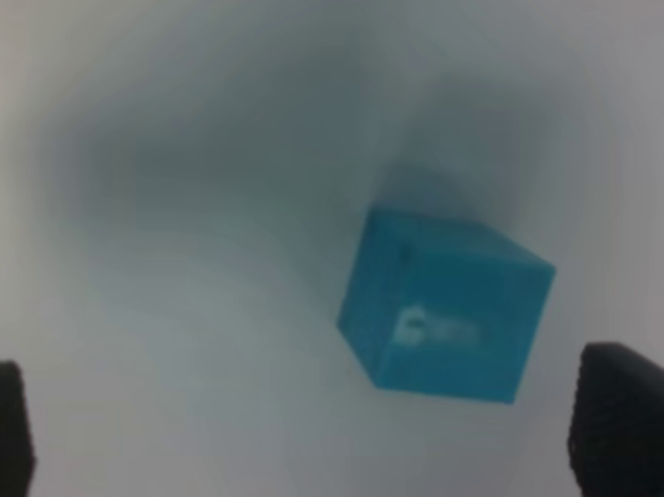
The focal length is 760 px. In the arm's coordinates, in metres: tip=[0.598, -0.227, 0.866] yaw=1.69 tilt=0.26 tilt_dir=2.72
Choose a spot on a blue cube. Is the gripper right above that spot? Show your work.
Blue cube: at (446, 317)
Going straight down, the gripper lands at: (217, 244)
Gap right in the picture ≈ 0.055 m
Gap up in the picture ≈ -0.013 m
Picture right, in the arm's axes = (cos(yaw), sin(yaw)) = (cos(1.69), sin(1.69)) = (-0.119, 0.993)
Picture up, in the arm's axes = (-sin(yaw), cos(yaw)) = (-0.993, -0.119)
Move = gap right · picture right + gap up · picture up = 0.055 · (-0.119, 0.993) + (-0.013) · (-0.993, -0.119) = (0.006, 0.056) m
New position = tip + move = (0.598, -0.227) + (0.006, 0.056) = (0.604, -0.171) m
Distance to move = √(0.006² + 0.056²) = 0.056 m
Lined up (within 0.02 m)? 0.056 ≥ 0.02, so no
